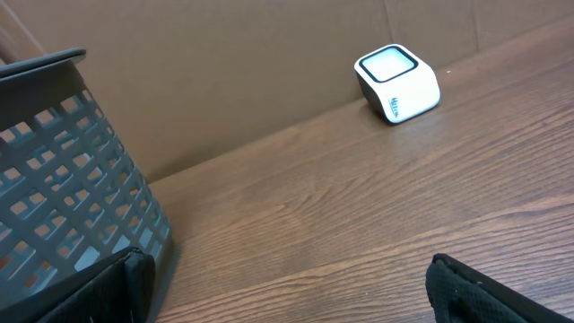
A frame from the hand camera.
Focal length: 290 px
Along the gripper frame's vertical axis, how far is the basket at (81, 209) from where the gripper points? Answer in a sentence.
Shift 0.082 m down.

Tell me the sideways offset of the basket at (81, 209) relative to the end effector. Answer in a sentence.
I'd say 0.189 m left.

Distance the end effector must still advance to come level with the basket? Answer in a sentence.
I'd say 0.147 m.

